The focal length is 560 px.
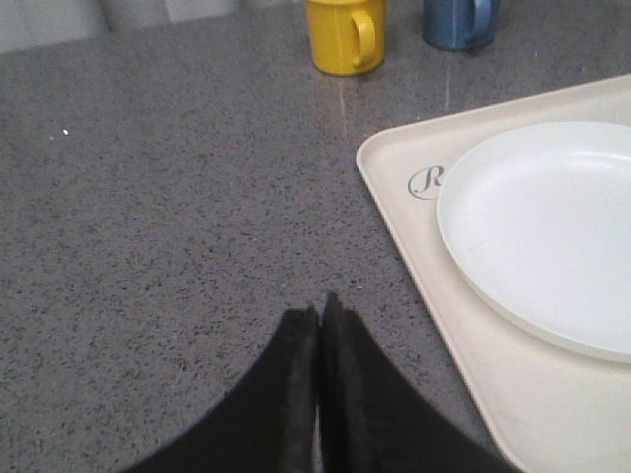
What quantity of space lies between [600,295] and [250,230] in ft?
0.691

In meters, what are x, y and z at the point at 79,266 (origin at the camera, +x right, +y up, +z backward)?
(-0.149, -0.019, -0.359)

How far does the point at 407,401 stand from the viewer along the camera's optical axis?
3.28 inches

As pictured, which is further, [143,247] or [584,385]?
[143,247]

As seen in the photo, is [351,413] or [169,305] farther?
[169,305]

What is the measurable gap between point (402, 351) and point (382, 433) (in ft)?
0.735

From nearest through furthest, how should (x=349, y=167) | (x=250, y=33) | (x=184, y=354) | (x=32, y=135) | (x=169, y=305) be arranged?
(x=184, y=354)
(x=169, y=305)
(x=349, y=167)
(x=32, y=135)
(x=250, y=33)

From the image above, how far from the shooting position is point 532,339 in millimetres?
288

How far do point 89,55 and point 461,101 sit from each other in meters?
0.381

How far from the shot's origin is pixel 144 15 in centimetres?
62.1

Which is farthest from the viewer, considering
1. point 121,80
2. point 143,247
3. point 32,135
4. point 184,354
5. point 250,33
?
point 250,33

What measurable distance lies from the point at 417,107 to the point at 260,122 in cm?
13.1

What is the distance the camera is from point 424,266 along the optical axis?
0.331 m

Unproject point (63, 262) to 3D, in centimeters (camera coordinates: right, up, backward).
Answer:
(-16.1, -1.6, -36.3)

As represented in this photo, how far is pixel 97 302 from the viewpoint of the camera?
0.335 metres

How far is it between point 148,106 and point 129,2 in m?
0.185

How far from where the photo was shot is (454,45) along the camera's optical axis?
1.706 feet

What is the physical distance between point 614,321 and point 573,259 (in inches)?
1.77

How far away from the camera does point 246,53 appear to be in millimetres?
560

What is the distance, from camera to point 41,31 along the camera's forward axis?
0.594 meters

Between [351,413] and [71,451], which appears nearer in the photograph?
[351,413]

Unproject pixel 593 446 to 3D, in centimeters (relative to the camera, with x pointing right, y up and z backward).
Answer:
(12.2, -9.2, -24.8)

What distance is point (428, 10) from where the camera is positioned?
51.9 cm
